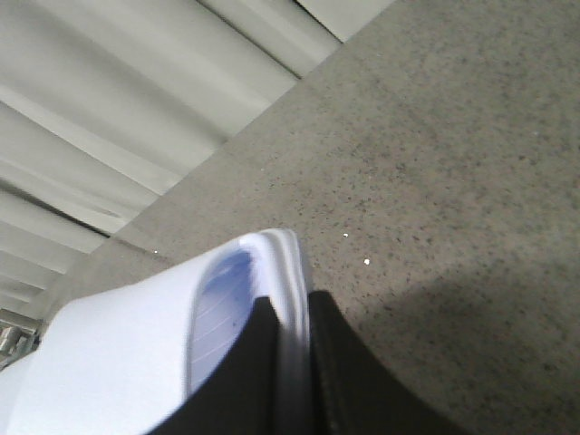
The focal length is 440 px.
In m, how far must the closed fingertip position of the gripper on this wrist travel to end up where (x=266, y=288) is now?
0.01

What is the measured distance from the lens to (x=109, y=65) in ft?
2.03

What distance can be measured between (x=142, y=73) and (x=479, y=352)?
569 millimetres

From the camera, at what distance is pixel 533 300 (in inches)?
8.63

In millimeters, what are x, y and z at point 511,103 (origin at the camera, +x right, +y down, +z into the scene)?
(142, -68, 290)

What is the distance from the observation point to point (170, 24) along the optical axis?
0.54 metres

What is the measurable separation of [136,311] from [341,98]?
0.36m

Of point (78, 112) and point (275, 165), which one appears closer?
point (275, 165)

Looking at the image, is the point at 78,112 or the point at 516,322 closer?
the point at 516,322

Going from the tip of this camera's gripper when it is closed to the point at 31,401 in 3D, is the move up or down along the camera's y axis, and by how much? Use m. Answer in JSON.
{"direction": "down", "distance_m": 0.040}

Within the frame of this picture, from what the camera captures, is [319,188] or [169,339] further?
[319,188]

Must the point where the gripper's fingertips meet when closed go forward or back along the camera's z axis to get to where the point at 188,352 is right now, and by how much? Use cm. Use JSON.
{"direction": "forward", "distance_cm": 2.2}

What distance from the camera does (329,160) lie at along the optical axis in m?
0.43

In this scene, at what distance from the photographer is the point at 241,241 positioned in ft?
0.44

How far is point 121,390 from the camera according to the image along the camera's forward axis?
0.14 m

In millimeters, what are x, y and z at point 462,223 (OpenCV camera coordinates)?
(104, 9, 274)

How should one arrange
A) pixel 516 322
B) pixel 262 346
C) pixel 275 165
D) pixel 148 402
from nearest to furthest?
pixel 262 346, pixel 148 402, pixel 516 322, pixel 275 165

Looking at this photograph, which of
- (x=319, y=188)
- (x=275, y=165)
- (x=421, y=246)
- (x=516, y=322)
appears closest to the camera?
(x=516, y=322)

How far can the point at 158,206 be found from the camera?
0.80m

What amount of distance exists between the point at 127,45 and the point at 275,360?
23.69 inches

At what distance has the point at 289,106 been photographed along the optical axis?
0.56 m

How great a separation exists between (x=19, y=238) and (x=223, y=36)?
715 millimetres

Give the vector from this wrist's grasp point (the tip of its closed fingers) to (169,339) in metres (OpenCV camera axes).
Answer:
(-0.041, 0.011, 0.027)

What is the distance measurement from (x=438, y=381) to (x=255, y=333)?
0.590 feet

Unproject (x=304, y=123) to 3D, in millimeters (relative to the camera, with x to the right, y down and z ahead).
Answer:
(12, -96, 507)

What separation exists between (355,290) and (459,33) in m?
0.23

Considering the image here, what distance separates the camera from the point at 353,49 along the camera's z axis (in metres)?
0.50
